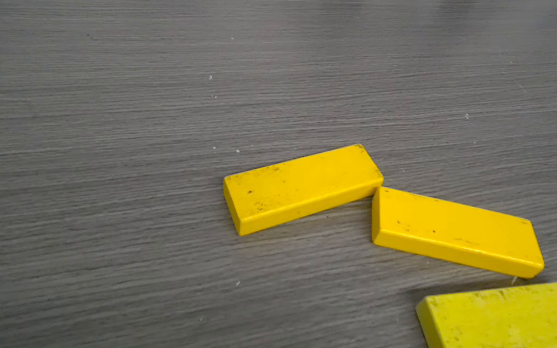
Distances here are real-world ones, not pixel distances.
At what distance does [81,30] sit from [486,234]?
332mm

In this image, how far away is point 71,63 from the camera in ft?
0.901

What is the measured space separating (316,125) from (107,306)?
0.550 feet

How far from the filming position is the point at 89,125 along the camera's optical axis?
23.6 centimetres

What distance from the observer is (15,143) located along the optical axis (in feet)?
0.717

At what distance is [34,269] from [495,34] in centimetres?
46.6

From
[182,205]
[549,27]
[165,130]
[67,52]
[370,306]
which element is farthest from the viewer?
[549,27]

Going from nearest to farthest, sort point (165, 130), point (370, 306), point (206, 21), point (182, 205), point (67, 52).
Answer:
point (370, 306), point (182, 205), point (165, 130), point (67, 52), point (206, 21)

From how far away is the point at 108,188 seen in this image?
20.6 centimetres

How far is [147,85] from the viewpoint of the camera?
26.8 cm

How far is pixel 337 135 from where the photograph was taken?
0.260m

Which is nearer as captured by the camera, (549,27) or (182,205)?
(182,205)

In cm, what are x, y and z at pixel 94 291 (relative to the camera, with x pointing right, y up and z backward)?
(-8.5, -5.1, -17.0)

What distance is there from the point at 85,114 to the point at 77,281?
0.114 meters

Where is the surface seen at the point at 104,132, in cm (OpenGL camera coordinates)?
(-11.0, 2.5, -23.3)

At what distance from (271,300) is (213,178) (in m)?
0.078

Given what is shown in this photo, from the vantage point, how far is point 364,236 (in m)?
0.208

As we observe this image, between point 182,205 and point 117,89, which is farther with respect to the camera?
point 117,89

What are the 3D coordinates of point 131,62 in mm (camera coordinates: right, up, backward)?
(-114, 82, -285)

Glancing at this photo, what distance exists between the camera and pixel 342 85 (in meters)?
0.300

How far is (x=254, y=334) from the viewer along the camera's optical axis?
16.7 centimetres
